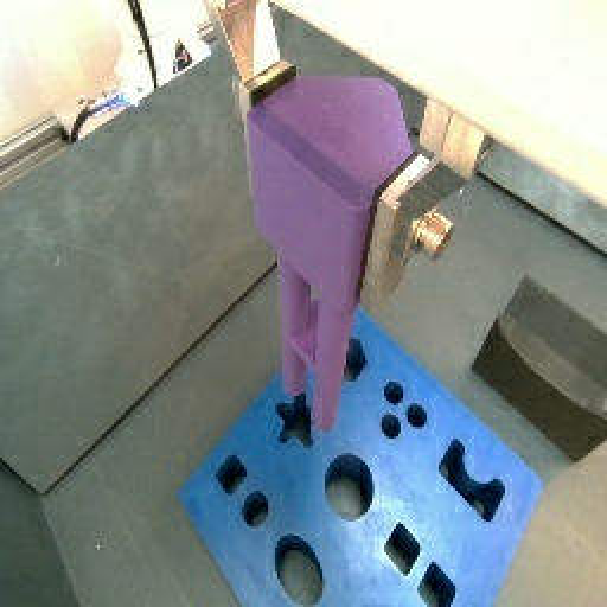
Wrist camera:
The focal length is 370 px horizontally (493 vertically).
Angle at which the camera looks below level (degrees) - 54°
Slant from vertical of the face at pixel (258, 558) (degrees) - 90°
